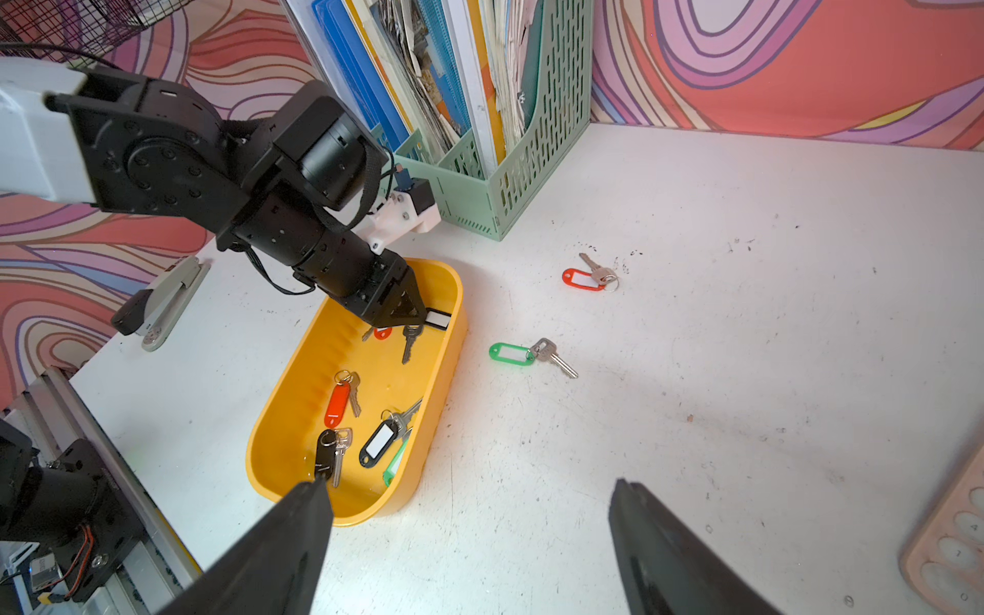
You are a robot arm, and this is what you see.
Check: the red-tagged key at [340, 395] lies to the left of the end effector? yes
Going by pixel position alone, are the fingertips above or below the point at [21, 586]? above
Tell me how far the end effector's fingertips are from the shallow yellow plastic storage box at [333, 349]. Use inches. 14.0 in
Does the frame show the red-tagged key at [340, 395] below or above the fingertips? above
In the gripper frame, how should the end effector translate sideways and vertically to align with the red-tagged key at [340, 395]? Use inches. left by 6.2 in, then down by 6.7 in
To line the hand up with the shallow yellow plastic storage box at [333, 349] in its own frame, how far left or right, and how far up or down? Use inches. left by 6.7 in, then down by 5.3 in
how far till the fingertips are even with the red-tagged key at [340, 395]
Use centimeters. 24.5 cm
